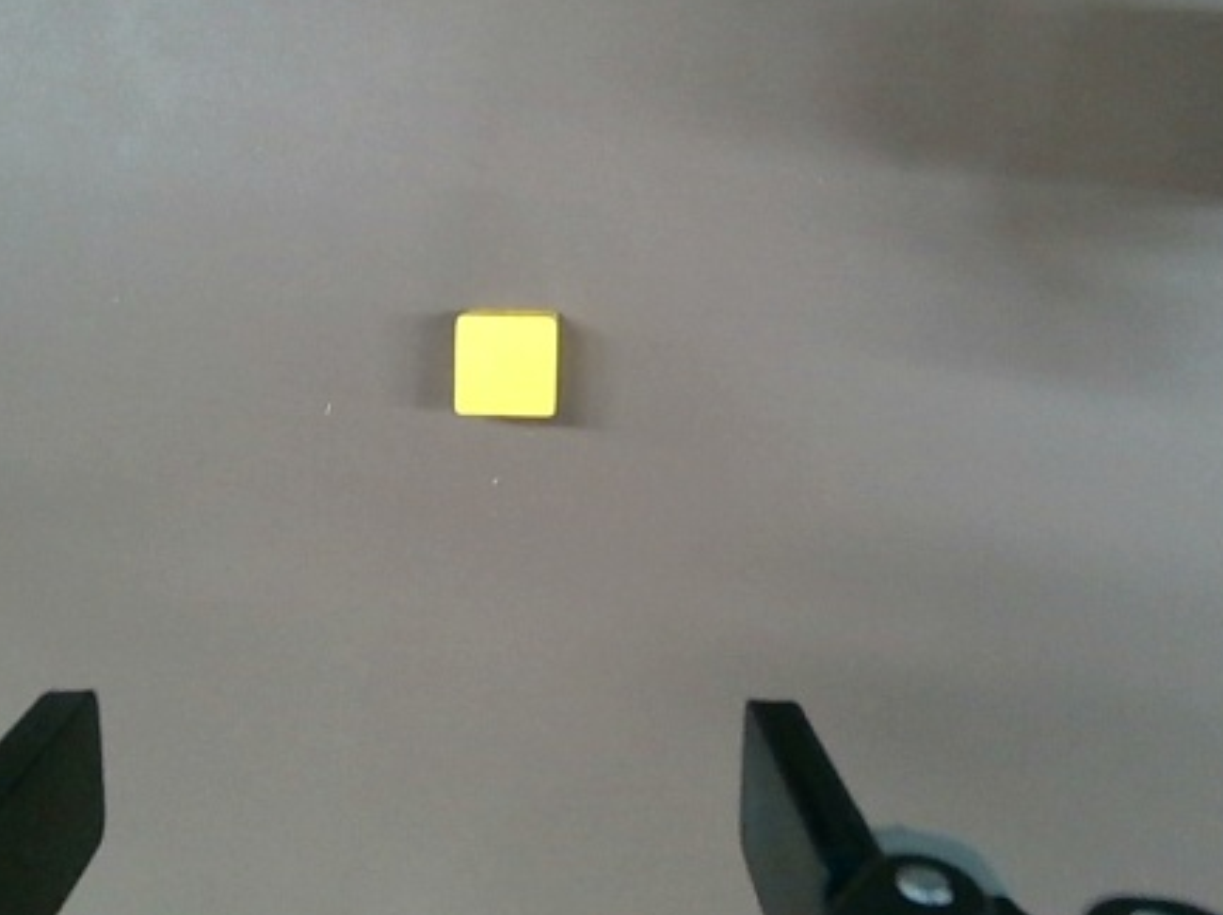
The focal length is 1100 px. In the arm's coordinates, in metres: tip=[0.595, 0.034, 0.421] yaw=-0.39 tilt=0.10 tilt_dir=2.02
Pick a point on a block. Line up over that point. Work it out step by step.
Block: pixel (504, 368)
Spot straight below the gripper: (531, 413)
Gap right in the picture ≈ -0.014 m
Gap up in the picture ≈ 0.023 m
Picture right, in the arm's axes = (cos(yaw), sin(yaw)) = (cos(-0.39), sin(-0.39)) = (0.925, -0.380)
Picture up, in the arm's axes = (-sin(yaw), cos(yaw)) = (0.380, 0.925)
Move = gap right × picture right + gap up × picture up = -0.014 × (0.925, -0.380) + 0.023 × (0.380, 0.925) = (-0.004, 0.027) m
Goal = tip + move = (0.595, 0.034) + (-0.004, 0.027) = (0.591, 0.061) m
Distance to move = √((-0.004)² + 0.027²) = 0.027 m
Lined up before the move (within 0.02 m)? 0.027 ≥ 0.02, so no
